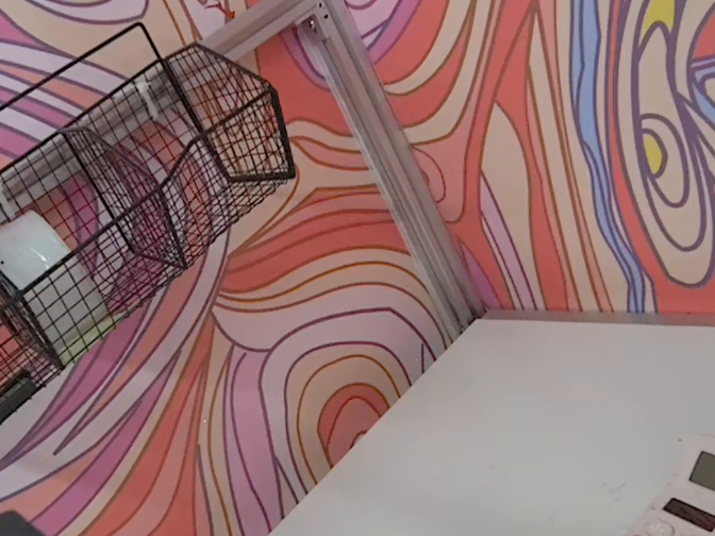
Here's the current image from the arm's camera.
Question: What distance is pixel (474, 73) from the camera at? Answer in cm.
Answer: 71.3

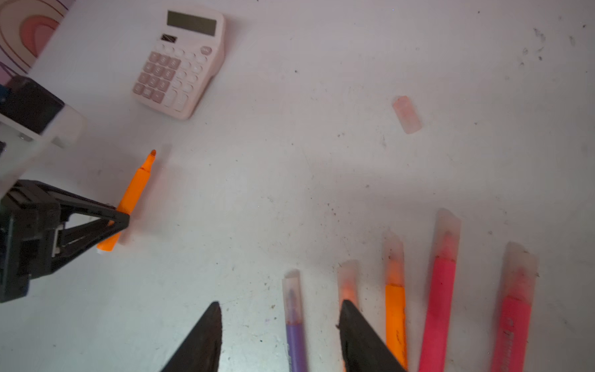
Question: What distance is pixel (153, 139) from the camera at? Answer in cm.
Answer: 29.7

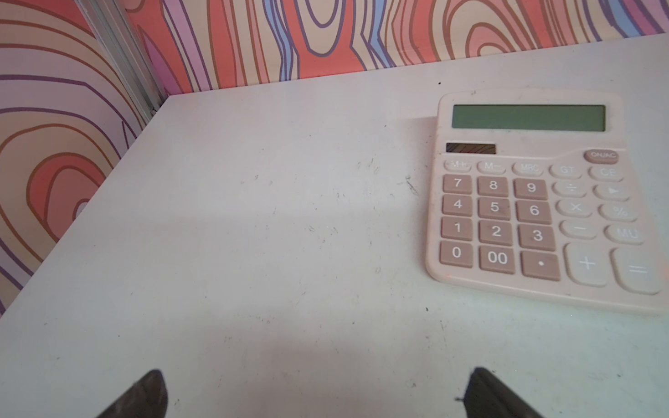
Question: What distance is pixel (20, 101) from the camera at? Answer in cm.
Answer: 28.5

